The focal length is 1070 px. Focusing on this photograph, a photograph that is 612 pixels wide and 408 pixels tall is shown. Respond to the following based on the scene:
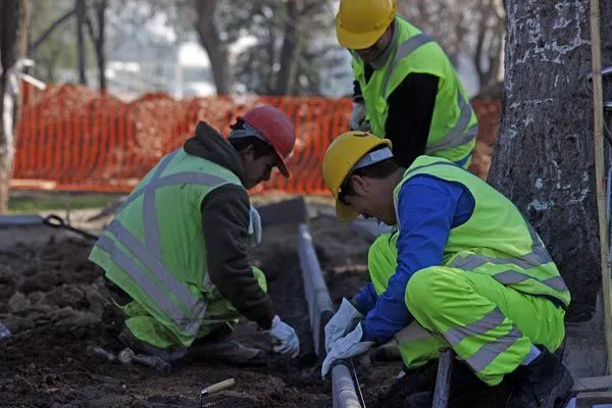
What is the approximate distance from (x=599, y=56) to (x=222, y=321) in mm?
2626

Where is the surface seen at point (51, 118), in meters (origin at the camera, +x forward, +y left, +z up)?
(19.72, 4.69, 1.57)

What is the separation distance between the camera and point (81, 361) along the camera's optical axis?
5.71 metres

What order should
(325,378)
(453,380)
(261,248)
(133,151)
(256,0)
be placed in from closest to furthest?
(453,380)
(325,378)
(261,248)
(133,151)
(256,0)

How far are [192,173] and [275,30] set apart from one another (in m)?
33.3

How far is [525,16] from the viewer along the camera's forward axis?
4.99 meters

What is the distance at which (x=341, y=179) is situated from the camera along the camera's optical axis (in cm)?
457

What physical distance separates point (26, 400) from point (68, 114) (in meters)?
15.6

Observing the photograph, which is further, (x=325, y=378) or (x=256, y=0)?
(x=256, y=0)

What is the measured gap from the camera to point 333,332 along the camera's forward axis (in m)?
5.07

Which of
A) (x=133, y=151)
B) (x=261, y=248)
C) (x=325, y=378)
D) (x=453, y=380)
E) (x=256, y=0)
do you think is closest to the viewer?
(x=453, y=380)

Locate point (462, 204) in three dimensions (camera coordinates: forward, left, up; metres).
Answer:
(4.22, -0.62, 0.00)

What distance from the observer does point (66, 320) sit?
21.6 feet

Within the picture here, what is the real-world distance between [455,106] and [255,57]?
110ft

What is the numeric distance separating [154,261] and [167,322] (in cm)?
34

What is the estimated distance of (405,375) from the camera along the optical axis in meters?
5.05

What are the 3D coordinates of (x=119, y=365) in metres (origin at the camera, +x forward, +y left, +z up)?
(5.74, 1.00, -0.87)

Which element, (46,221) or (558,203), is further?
(46,221)

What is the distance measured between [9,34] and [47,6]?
42.5m

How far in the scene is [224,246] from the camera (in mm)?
5484

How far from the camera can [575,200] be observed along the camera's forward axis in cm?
485

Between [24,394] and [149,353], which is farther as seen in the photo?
[149,353]

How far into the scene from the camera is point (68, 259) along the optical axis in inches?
364
